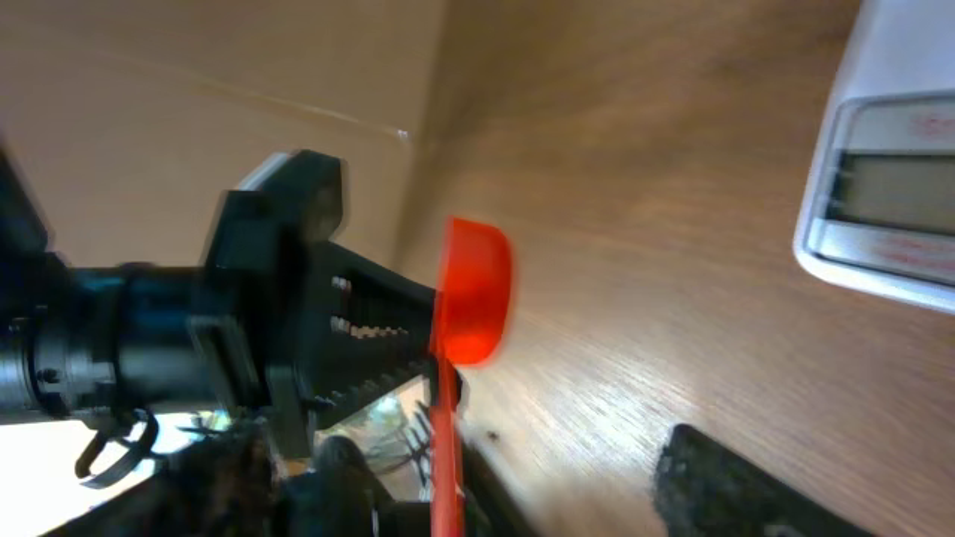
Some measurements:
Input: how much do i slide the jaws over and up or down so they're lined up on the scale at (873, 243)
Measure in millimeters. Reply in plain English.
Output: 133 mm right and 12 mm up, then it's aligned.
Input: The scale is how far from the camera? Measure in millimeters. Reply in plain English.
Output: About 160 mm.
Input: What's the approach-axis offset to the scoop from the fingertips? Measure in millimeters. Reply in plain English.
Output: About 75 mm along the axis.
